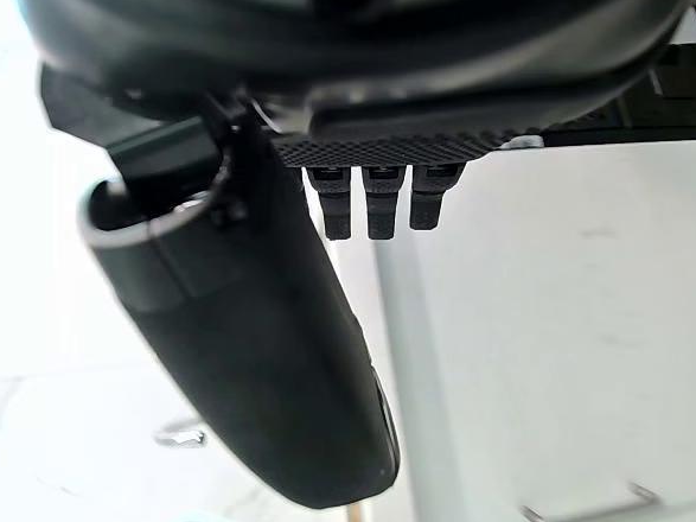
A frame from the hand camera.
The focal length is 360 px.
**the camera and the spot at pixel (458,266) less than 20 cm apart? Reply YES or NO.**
NO

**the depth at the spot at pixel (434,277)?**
39.4 cm

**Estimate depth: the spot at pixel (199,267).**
5.1 cm

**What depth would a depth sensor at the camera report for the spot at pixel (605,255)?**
42.6 cm

